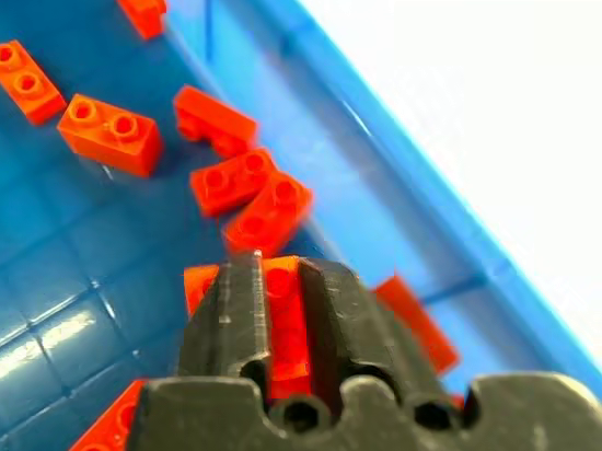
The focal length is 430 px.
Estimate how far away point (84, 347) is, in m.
0.146
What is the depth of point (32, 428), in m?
0.138
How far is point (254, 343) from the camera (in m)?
0.070
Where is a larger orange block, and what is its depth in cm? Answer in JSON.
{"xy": [9, 61], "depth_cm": 16.5}
